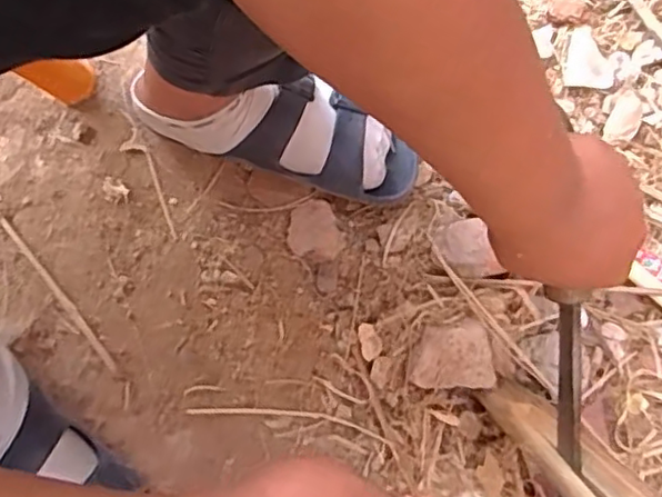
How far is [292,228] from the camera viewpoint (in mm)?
655

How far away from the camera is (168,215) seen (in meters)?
0.690

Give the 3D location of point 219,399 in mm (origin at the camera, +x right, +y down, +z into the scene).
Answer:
(-96, 129, 663)

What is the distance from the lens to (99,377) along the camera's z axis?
668mm

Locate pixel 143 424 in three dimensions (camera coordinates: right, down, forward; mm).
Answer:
(-160, 147, 659)

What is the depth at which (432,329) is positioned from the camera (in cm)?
62.1

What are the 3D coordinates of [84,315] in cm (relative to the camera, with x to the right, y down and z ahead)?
(-22.1, 5.5, 67.6)

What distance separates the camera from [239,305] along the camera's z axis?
0.673 m

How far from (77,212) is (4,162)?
0.085 metres

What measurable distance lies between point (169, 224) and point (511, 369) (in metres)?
0.347

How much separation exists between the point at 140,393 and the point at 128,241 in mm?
137

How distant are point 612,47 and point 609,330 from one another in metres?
0.286

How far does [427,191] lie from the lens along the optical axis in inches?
26.40

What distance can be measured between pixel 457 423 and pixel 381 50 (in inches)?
17.59

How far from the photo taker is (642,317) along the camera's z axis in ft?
2.093

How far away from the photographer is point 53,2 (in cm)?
32.6

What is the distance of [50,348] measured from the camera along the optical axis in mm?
673

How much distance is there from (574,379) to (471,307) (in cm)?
15.6
